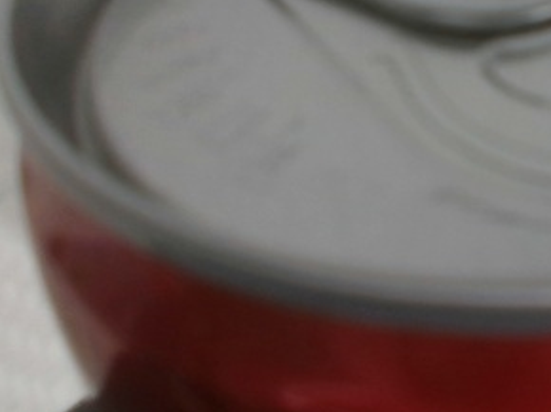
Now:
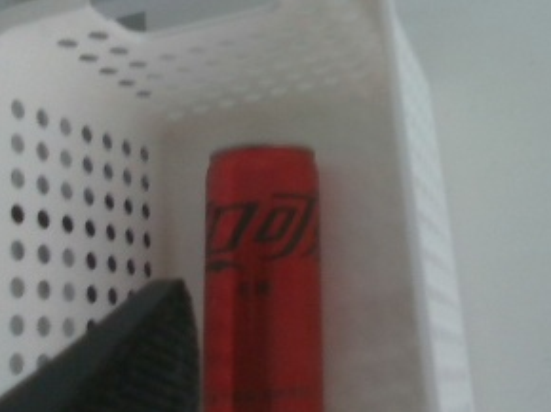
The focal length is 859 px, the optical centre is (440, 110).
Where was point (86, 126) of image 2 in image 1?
out of view
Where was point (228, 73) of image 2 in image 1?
out of view
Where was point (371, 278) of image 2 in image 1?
out of view
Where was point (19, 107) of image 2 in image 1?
out of view
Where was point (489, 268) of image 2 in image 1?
out of view
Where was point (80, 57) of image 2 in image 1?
out of view
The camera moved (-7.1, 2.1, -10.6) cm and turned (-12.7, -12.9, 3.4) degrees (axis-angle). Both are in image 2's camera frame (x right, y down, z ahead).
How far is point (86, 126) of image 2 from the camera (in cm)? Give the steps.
Match in image 1: out of view, so can't triangulate
Estimated depth ≈ 40.5 cm
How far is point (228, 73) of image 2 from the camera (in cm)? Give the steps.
Match in image 1: out of view, so can't triangulate
Estimated depth ≈ 42.5 cm
